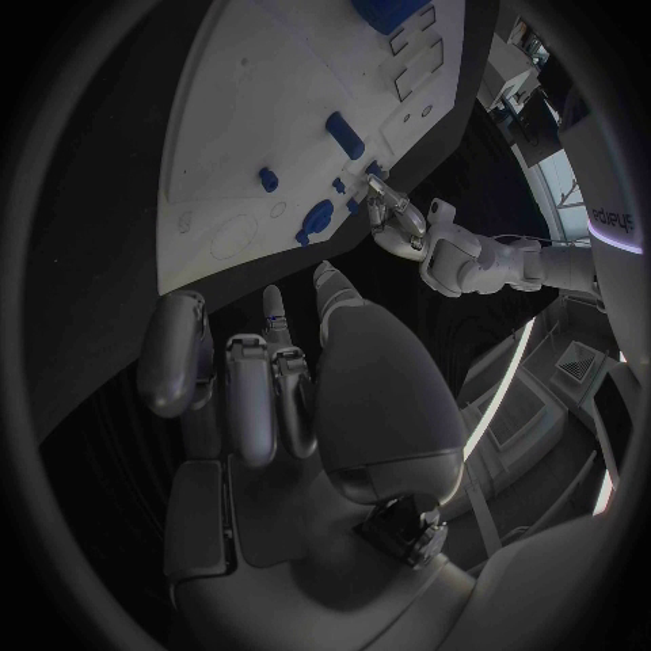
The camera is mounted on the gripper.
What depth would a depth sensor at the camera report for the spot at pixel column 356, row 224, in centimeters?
About 53.4 cm

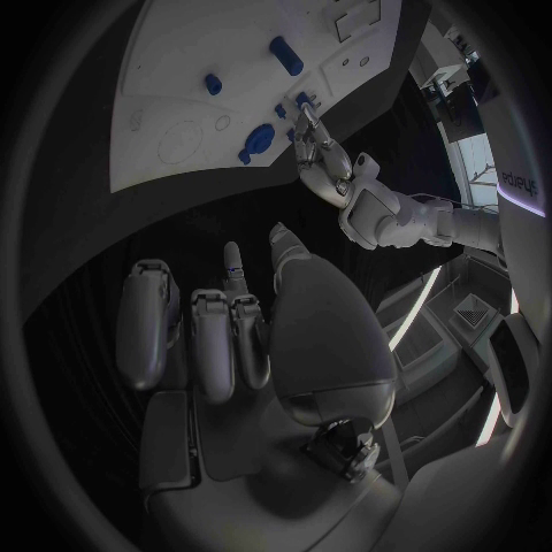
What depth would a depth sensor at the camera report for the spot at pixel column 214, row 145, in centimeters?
About 20.1 cm

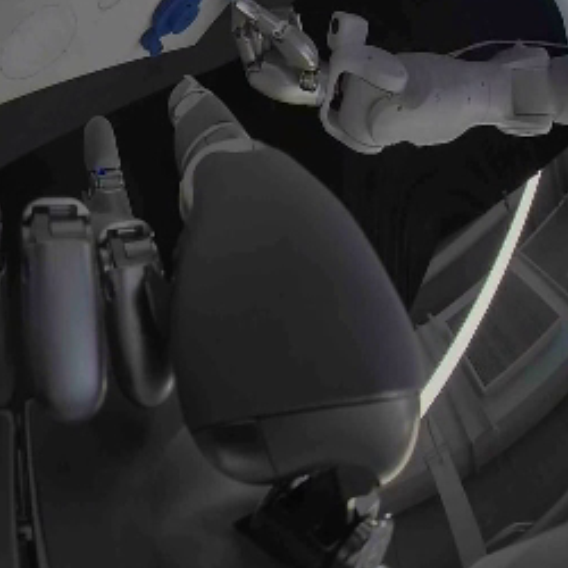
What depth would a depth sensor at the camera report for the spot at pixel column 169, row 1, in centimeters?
About 20.9 cm

